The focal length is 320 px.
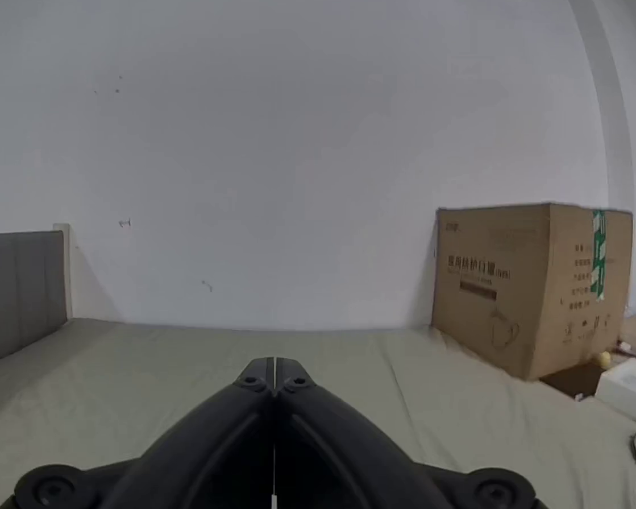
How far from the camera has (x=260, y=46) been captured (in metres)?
1.101

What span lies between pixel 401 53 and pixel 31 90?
1.685 m

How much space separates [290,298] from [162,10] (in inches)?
53.00

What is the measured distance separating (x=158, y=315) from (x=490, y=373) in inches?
45.56

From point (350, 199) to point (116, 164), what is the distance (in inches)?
36.49

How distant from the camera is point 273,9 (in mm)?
1091

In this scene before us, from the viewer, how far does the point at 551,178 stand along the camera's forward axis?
4.586 ft

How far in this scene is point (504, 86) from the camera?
130.5 cm

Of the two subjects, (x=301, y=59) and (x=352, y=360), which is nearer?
(x=352, y=360)

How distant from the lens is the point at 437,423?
604mm

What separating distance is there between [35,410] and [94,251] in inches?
30.24

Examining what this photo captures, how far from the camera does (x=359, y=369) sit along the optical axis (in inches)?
35.10

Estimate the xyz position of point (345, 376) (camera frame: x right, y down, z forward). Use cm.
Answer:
(7.9, 33.1, 84.1)

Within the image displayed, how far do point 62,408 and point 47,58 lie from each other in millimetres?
1457

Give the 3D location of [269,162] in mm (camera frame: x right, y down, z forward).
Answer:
(-179, -342, 1155)

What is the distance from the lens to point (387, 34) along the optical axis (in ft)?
3.885

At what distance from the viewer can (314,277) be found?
4.032 feet

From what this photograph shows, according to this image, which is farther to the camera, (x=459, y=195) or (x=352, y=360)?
(x=459, y=195)

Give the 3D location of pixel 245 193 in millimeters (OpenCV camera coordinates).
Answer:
(-264, -223, 1151)

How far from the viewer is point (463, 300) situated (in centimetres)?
111.6
